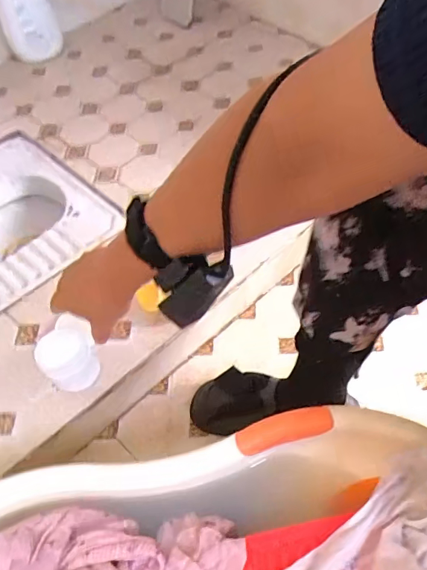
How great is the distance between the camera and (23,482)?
0.423 metres

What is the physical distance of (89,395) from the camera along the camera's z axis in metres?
0.602

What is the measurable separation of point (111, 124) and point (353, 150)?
0.845 metres

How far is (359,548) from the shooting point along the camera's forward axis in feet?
1.033

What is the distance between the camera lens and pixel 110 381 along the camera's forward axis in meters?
0.614

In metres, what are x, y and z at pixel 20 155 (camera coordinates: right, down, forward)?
(-0.364, -0.235, 0.933)

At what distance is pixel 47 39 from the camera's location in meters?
1.149

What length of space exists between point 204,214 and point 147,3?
3.883ft

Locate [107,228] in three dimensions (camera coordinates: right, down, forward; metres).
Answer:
(-0.181, -0.090, 0.816)

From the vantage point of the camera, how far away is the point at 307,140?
252 mm

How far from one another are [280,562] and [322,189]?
301mm

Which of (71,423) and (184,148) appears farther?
(184,148)

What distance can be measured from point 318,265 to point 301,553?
27.1cm

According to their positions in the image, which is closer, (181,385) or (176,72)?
(181,385)

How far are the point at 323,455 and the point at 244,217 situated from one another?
0.268 metres

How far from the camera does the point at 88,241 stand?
0.803 metres

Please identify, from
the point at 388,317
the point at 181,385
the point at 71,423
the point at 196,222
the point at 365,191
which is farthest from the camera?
the point at 181,385

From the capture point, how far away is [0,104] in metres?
1.117

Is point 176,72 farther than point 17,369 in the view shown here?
Yes

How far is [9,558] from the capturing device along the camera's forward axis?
1.211 ft

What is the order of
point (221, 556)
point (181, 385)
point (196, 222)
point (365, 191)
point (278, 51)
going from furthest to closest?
point (278, 51), point (181, 385), point (221, 556), point (196, 222), point (365, 191)

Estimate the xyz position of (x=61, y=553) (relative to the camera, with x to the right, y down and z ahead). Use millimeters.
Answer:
(-142, 251, 386)

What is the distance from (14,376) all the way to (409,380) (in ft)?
1.964
